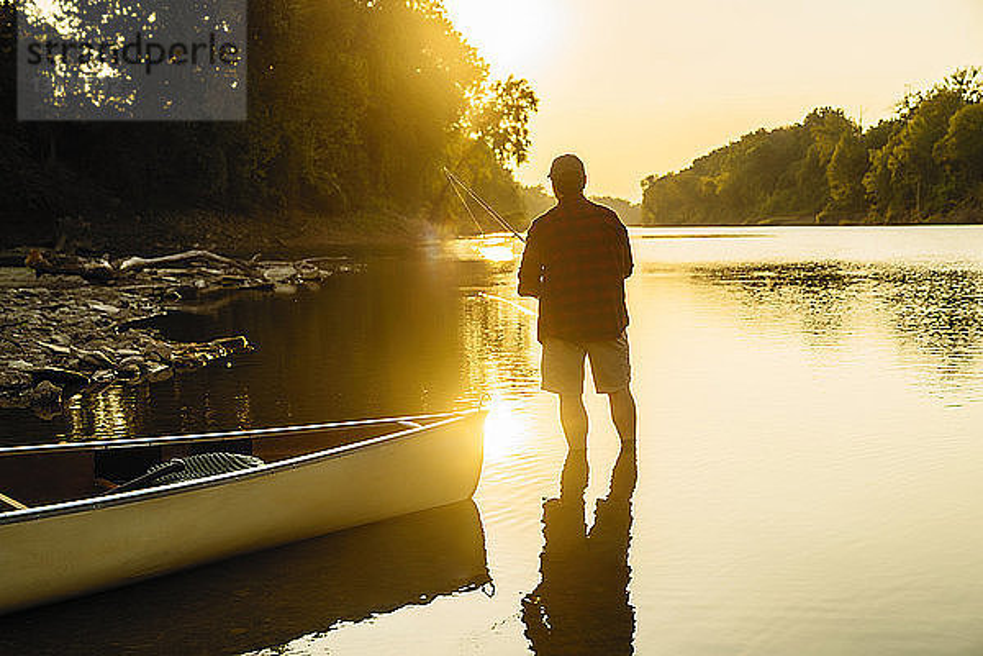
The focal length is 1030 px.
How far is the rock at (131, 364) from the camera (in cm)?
1312.9
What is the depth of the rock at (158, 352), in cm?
1378.9
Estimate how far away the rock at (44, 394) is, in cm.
1125.8
